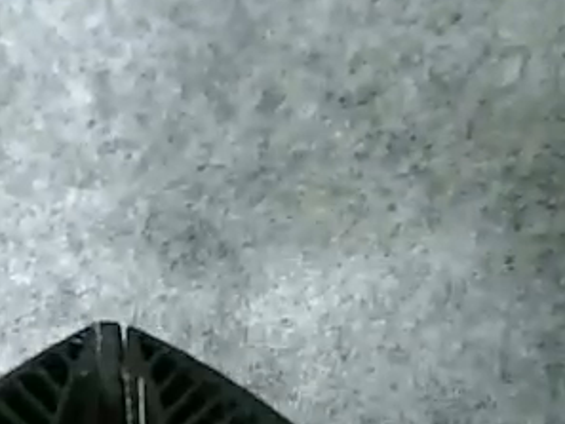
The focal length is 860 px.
how far the surface at (137, 274) from the surface at (383, 160)
Roughly is fine.
4 centimetres
What depth does the camera see the surface at (236, 179) at? Roughly is fine.
13 centimetres
Guess how far the surface at (383, 160) is from the lens. Roughly is fine.
13 centimetres
What distance separates the surface at (299, 173) from the camera? Roughly is fine.
13 centimetres
How much is the distance from the surface at (2, 322) to the surface at (236, 179)? Roughly is fine.
5 centimetres
Distance of the surface at (168, 263) from the lens? Roughly is fine.
14 centimetres
Depth reading at the surface at (137, 274)? Roughly is fine.
14 centimetres
Estimate how far the surface at (370, 118) lies from the surface at (168, 263) in the physical scene. Roughly is fine.
4 centimetres
